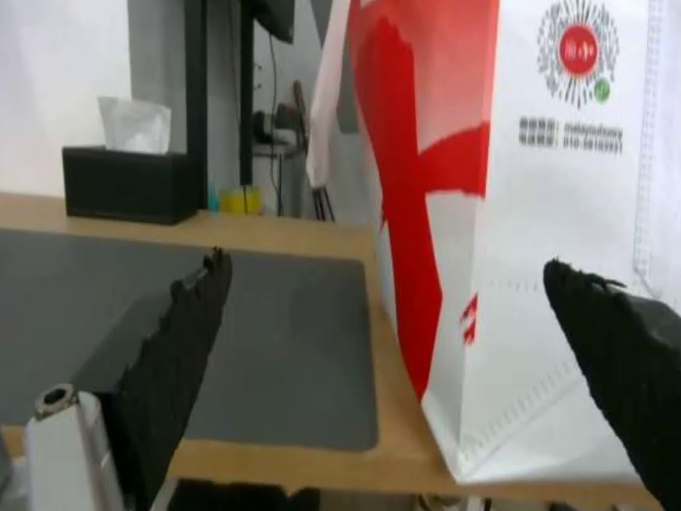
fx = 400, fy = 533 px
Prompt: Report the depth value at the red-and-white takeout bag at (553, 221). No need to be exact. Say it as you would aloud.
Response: twenty-two centimetres

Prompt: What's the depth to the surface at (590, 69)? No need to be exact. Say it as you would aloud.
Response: twenty-one centimetres

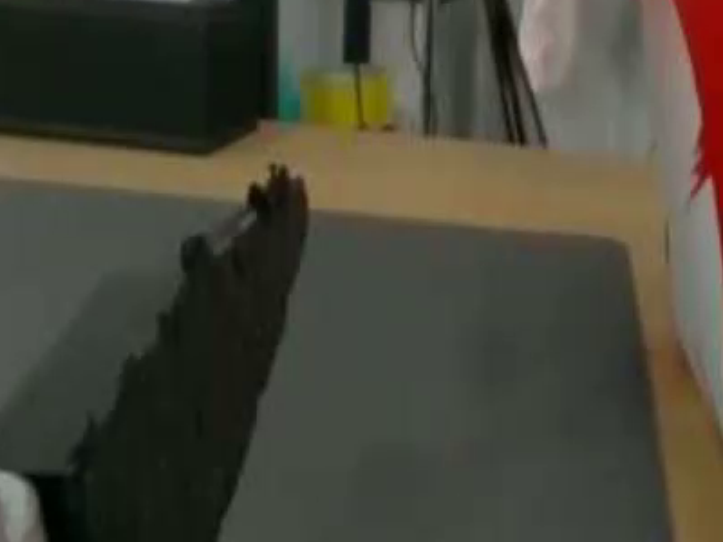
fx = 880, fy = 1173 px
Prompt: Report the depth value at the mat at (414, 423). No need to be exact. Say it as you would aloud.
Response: thirty-nine centimetres

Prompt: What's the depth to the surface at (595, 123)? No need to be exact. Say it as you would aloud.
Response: three hundred two centimetres

